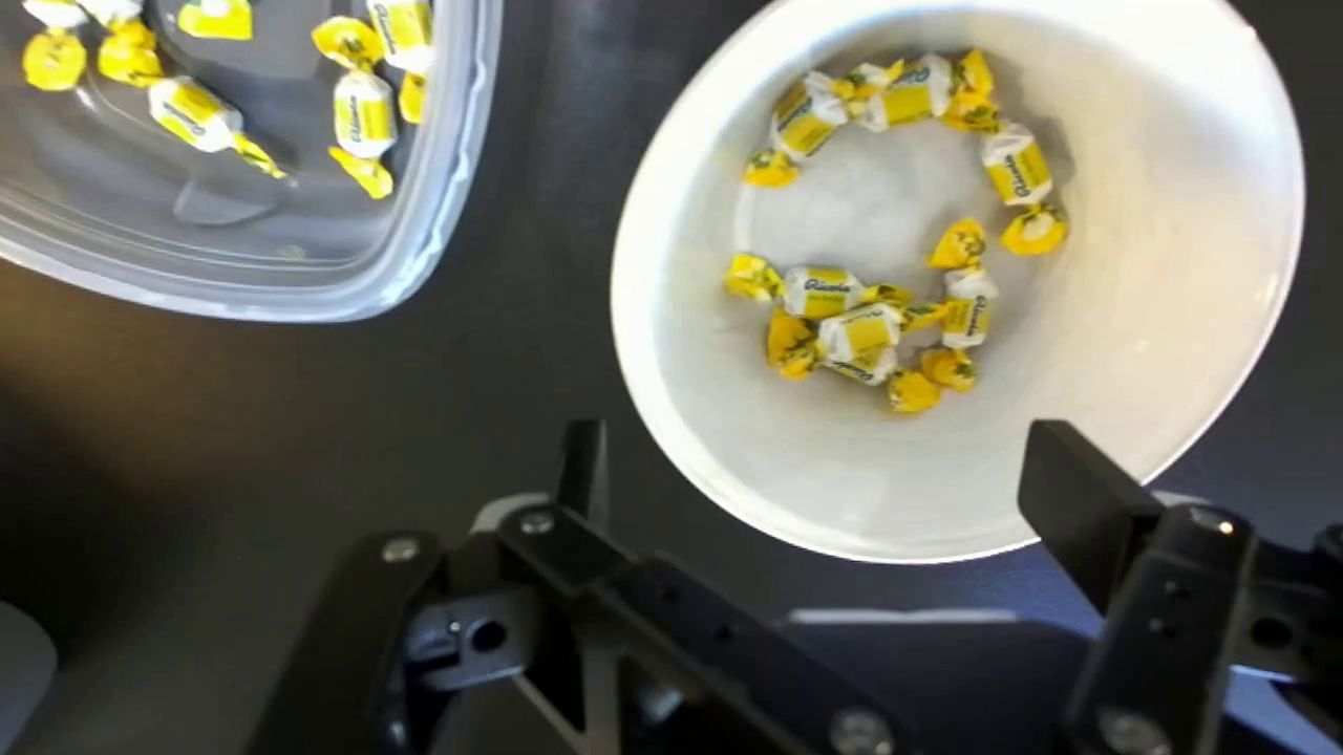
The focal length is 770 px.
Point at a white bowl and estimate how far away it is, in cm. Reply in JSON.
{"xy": [1144, 230], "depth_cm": 20.8}
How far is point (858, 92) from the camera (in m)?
0.22
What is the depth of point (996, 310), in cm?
25.4
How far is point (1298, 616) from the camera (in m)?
0.11
